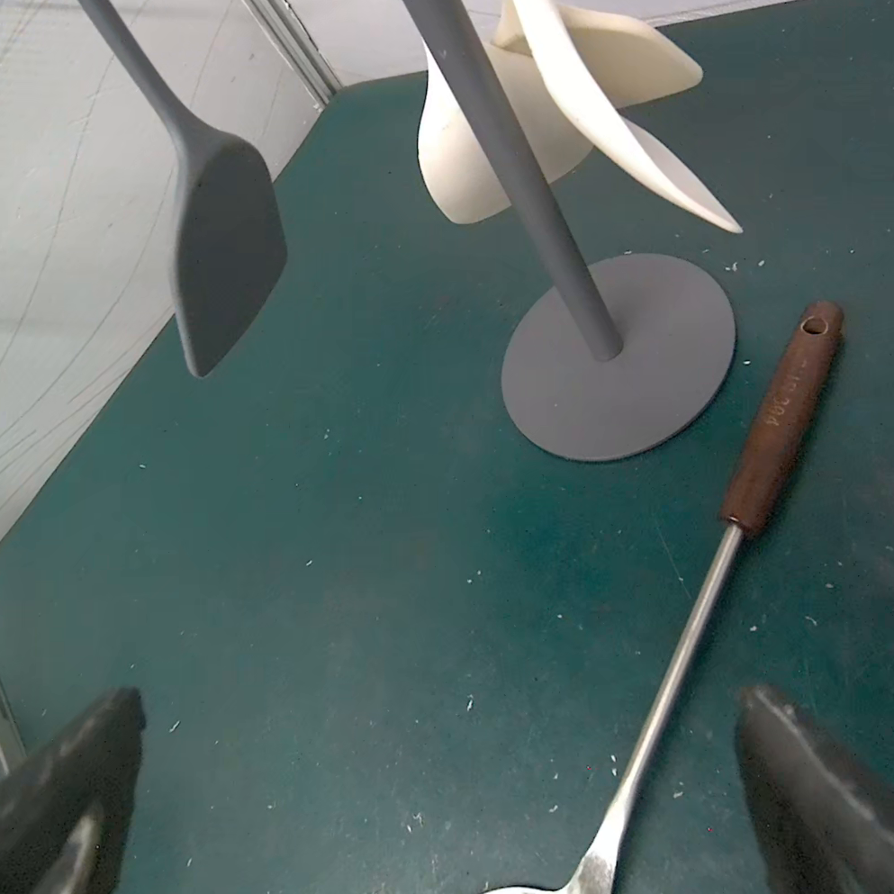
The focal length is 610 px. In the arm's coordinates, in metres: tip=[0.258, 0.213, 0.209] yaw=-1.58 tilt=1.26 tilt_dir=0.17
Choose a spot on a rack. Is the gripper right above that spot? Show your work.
Rack: at (619, 381)
Going straight down, the gripper lands at: (696, 874)
Gap right in the picture ≈ 0.018 m (measured parallel to the ground, though from here the point appears left of the landing spot)
Gap up in the picture ≈ 0.212 m
Picture right, in the arm's axes = (cos(yaw), sin(yaw)) = (cos(-1.58), sin(-1.58)) = (-0.009, -1.000)
Picture up, in the arm's axes = (-sin(yaw), cos(yaw)) = (1.000, -0.009)
Move = gap right · picture right + gap up · picture up = 0.018 · (-0.009, -1.000) + 0.212 · (1.000, -0.009) = (0.212, -0.020) m
Target = tip + move = (0.258, 0.213) + (0.212, -0.020) = (0.470, 0.193) m
Length of the move = √(0.212² + (-0.020)²) = 0.213 m
Lined up (within 0.02 m)? 0.213 ≥ 0.02, so no
